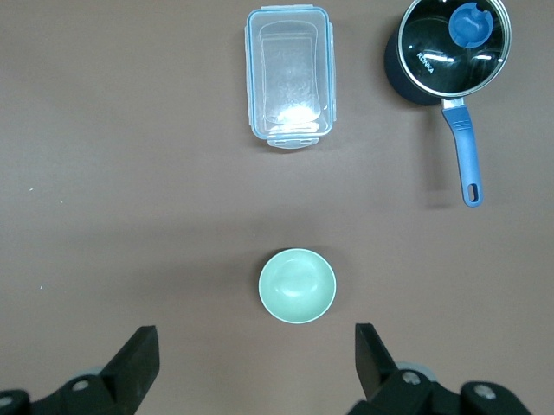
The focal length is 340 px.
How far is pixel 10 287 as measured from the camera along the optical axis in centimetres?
64.2

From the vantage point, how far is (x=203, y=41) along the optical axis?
0.59m

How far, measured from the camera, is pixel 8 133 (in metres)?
0.61

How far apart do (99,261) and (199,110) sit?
0.34 metres

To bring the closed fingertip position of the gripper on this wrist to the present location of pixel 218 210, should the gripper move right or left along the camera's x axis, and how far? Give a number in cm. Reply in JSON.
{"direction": "left", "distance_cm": 10.2}

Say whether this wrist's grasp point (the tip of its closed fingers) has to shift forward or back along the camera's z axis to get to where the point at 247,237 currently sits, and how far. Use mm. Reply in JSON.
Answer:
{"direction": "forward", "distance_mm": 468}

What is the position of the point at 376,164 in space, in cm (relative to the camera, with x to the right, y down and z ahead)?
(17.8, -8.1, 61.6)

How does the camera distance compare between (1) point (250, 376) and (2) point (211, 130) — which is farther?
(1) point (250, 376)

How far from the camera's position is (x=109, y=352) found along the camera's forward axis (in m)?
0.65

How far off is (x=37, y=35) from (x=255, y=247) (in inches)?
21.52

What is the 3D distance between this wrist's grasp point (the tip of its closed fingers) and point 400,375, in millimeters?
76

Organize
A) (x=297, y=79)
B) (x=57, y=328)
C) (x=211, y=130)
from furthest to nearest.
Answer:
(x=57, y=328) → (x=211, y=130) → (x=297, y=79)

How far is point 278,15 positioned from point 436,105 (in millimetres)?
317

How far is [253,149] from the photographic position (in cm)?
61.4

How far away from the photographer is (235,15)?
0.59 meters

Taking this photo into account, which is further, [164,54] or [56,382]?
[56,382]

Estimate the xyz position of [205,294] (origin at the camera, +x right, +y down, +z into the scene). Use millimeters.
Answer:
(-141, 164, 642)

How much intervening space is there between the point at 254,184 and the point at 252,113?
0.433ft

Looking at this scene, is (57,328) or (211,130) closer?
(211,130)

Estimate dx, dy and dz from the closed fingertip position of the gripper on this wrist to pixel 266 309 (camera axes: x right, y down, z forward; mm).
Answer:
(-14, 135, 481)

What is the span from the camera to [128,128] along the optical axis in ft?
2.00

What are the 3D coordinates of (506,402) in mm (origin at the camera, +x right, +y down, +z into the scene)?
(62, 53, 91)

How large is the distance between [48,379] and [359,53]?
864 millimetres

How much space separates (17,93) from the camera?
603 mm

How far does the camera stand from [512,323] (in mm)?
646

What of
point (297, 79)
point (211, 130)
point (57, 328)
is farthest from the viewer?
point (57, 328)

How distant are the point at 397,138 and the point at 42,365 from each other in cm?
81.4
